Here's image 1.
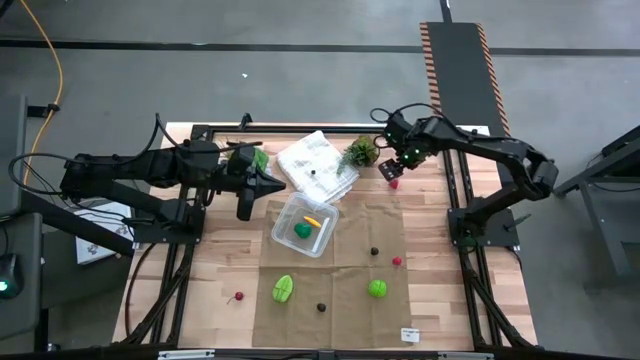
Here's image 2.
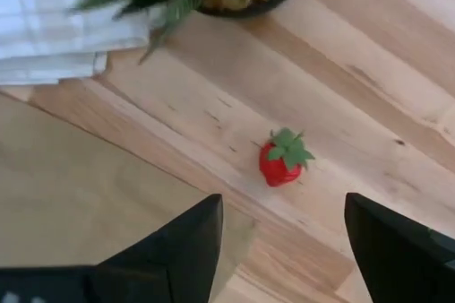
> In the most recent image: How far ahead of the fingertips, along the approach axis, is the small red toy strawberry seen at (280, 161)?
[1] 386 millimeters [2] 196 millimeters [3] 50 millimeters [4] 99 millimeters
4
